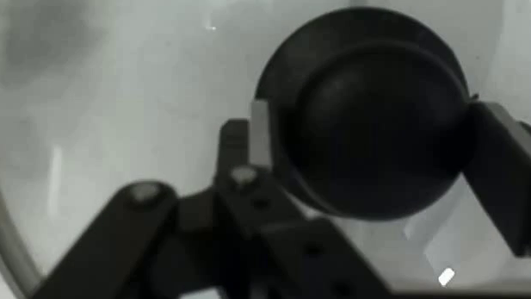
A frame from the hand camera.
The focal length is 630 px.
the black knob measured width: 0.048 meters
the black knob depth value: 0.148 meters
